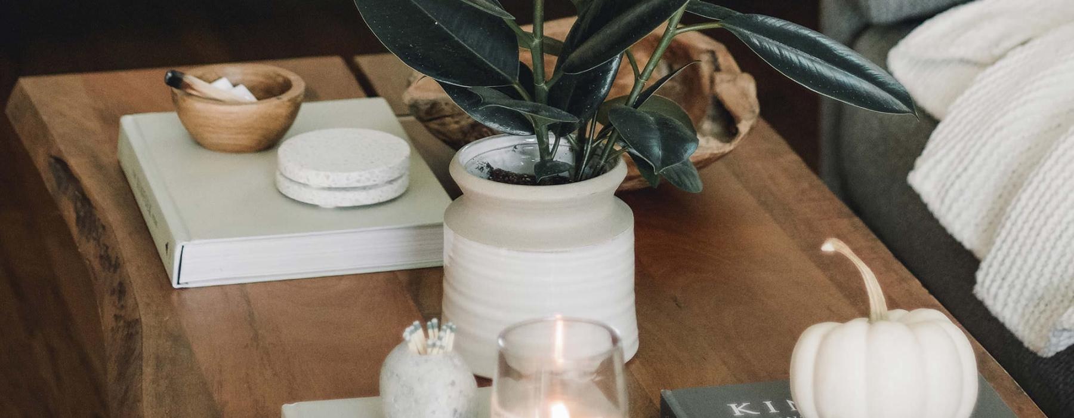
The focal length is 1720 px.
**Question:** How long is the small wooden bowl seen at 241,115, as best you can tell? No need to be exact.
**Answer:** 0.1 metres.

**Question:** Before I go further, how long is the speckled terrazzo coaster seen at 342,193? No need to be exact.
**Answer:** 0.1 metres.

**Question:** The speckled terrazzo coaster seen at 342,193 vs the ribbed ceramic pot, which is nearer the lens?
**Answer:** The ribbed ceramic pot.

